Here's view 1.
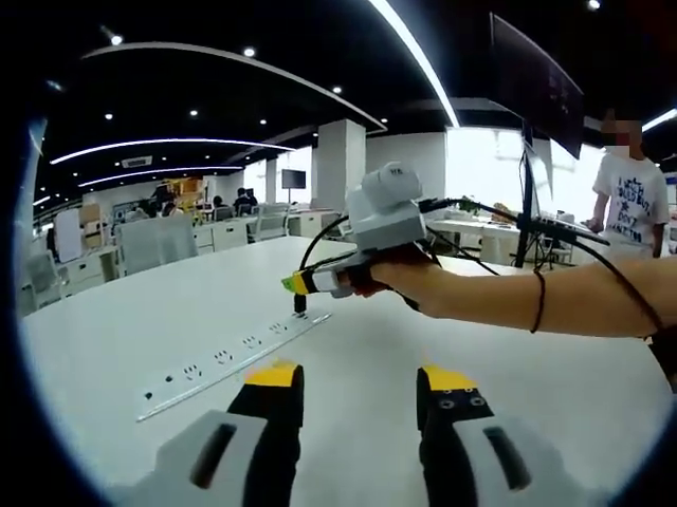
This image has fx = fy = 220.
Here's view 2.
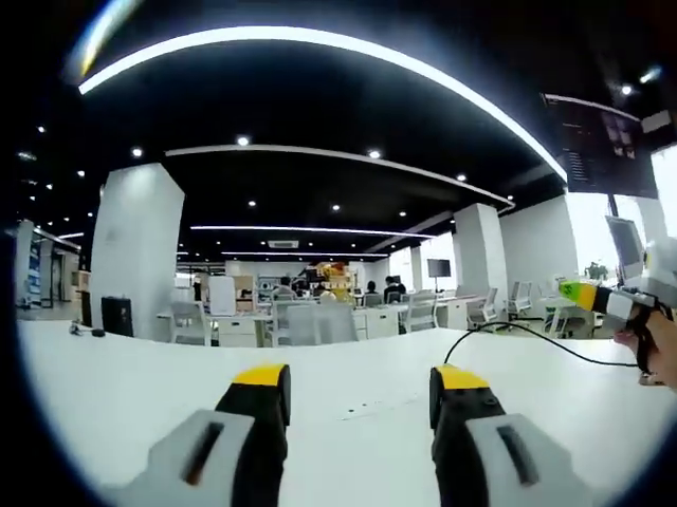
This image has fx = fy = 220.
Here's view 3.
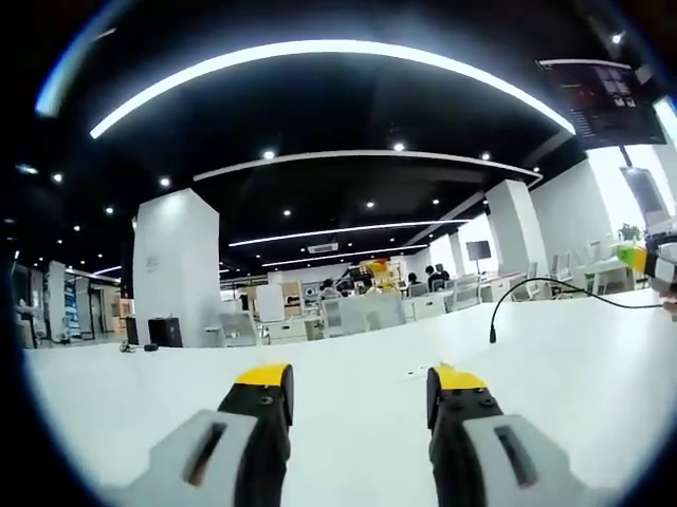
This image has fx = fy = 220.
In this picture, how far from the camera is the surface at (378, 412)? Around 10.8 in
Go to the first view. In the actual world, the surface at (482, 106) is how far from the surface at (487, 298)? Around 164.5 in
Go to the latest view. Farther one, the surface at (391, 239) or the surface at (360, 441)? The surface at (391, 239)
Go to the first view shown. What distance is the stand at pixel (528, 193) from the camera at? Around 21.8 in
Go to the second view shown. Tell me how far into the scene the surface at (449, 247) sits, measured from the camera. Around 218.7 in
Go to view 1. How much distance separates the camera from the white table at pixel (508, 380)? Around 6.2 in
